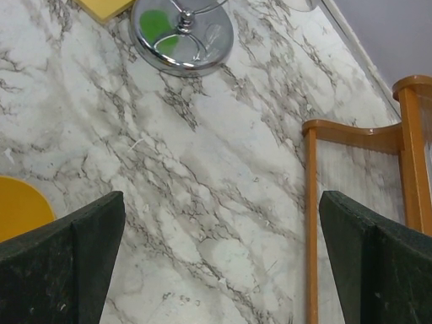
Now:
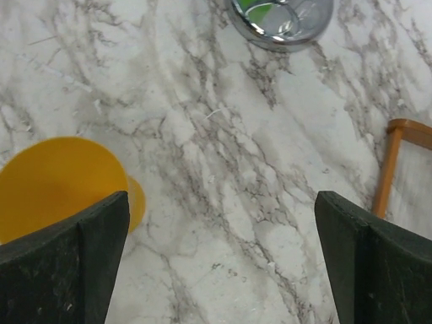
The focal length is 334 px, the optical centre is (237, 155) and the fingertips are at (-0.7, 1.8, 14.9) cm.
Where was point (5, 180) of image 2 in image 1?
out of view
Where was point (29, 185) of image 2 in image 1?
out of view
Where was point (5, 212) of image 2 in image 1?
out of view
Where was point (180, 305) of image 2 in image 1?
out of view
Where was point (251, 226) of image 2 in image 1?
[195, 247]
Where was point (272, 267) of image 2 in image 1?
[223, 284]
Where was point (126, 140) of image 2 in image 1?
[48, 185]
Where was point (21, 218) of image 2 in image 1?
out of view
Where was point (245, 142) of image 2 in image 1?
[173, 166]
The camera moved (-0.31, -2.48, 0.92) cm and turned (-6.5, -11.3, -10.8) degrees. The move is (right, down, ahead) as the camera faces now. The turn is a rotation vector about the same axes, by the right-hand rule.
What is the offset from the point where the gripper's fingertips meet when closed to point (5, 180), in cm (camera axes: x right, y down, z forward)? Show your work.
In image 1: out of view, so can't triangulate
Depth by eye: about 20.8 cm
Right of the camera: about -14.7 cm
Down from the camera: about 1.5 cm
From the fingertips = (right, down, depth) - fingertips = (-14.7, 1.5, 20.8) - (-0.7, 1.8, 14.9) = (-14.0, -0.3, 5.9) cm
Between the fingers? no
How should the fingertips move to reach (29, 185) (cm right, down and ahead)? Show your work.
In image 1: out of view, so can't triangulate
Depth by eye: about 22.6 cm
Right of the camera: about -14.3 cm
Down from the camera: about 2.0 cm
From the fingertips = (right, down, depth) - fingertips = (-14.3, 2.0, 22.6) - (-0.7, 1.8, 14.9) = (-13.6, 0.2, 7.7) cm
Between the fingers? no
